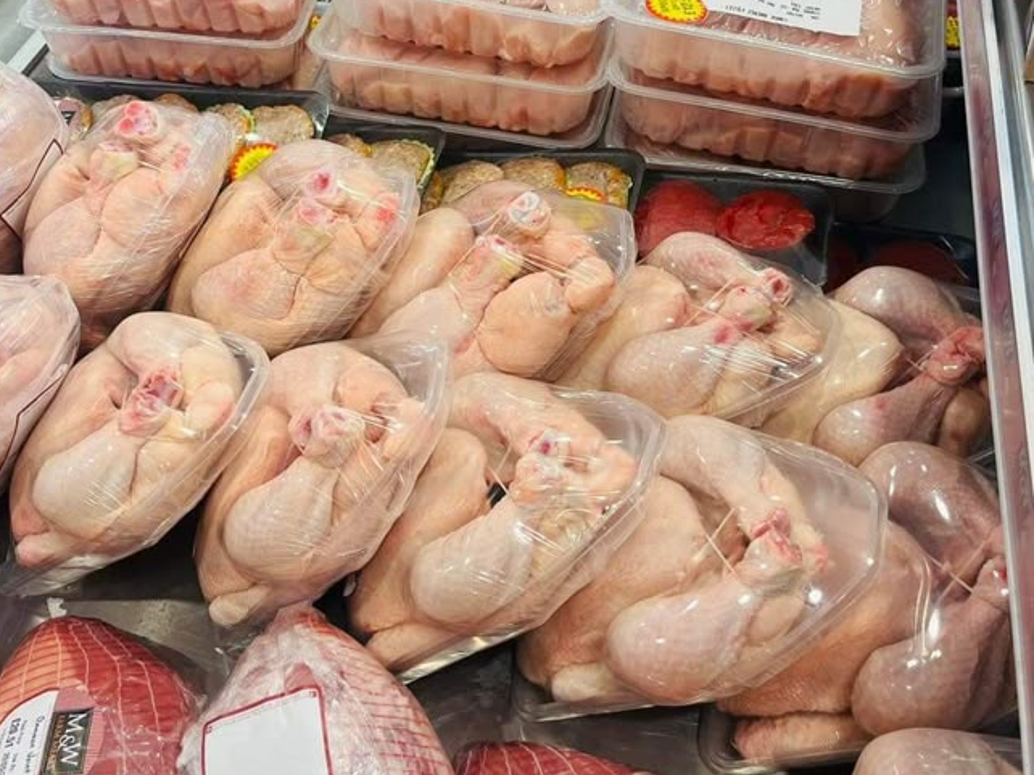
Find the real distance, not the image one, between the plastic food container @ <777, 21> and the plastic wrapped food packet @ <712, 574>. Answer: About 17.8 in apart.
In this image, is the plastic food container @ <777, 21> over 30 in away from the camera? Write 1 for yes and 0 for no. Answer: 1
For this image, is the camera closer to the plastic wrapped food packet @ <712, 574> or not, when compared with the point at <556, 15>? Write 1 for yes and 0 for no. Answer: 1
Is the vacuum-packed chicken @ <503, 518> out past 57 in from the camera? Write 1 for yes and 0 for no. Answer: 0
